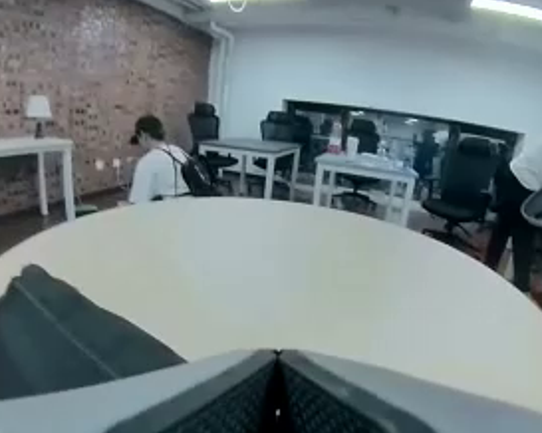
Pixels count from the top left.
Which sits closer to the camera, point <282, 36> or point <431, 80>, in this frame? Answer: Point <431, 80>
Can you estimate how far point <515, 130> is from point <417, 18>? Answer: 2.00 meters
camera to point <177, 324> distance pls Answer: 0.38 meters
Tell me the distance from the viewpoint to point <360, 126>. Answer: 4.05 meters
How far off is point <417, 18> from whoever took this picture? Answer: 2.90 meters
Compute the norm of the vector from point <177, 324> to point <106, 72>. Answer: 3.47 meters
